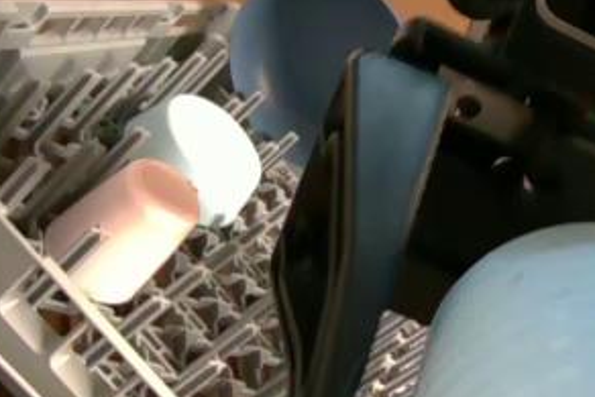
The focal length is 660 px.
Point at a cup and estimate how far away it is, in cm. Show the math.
Pixel: (141, 208)
Opposite edges: (90, 190), (162, 262)
Apparent size = √((162 - 90)² + (262 - 190)²) = 102 px
Real size ≈ 6.4 cm
Depth = focal length · real size / apparent size = 660 · 6.4 / 102 = 41.4 cm
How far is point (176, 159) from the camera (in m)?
0.513
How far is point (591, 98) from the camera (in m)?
0.154
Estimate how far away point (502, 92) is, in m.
0.154
